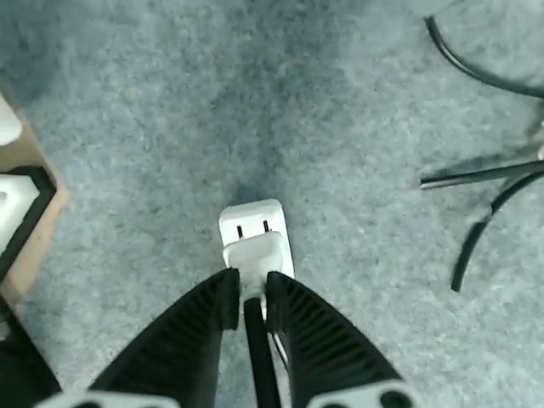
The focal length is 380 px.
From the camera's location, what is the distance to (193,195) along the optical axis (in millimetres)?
184

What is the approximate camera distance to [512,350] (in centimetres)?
21.1

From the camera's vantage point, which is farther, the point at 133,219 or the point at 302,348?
the point at 133,219

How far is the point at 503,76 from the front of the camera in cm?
18.5

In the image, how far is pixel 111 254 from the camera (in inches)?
7.34

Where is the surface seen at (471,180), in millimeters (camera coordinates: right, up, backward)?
(94, 12, -189)

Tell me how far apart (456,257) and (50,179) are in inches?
7.96

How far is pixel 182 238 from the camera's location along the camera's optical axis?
0.188 metres

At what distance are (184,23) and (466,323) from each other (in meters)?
0.205

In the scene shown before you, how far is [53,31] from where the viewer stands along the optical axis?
0.547 feet

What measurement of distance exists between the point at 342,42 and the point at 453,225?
0.105 meters

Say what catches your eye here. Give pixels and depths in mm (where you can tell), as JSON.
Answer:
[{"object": "two-slot socket", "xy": [250, 218], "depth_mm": 170}, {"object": "white plug", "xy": [255, 254]}]

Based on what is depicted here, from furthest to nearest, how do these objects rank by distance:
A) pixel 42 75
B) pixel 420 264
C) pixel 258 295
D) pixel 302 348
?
pixel 420 264 → pixel 42 75 → pixel 258 295 → pixel 302 348

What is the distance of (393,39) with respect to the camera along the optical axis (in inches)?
7.01

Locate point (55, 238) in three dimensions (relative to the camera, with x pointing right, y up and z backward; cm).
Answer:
(-10.7, -1.6, -18.3)

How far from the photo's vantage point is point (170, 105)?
0.176 meters

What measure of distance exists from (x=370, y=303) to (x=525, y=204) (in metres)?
0.094

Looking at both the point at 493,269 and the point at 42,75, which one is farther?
the point at 493,269
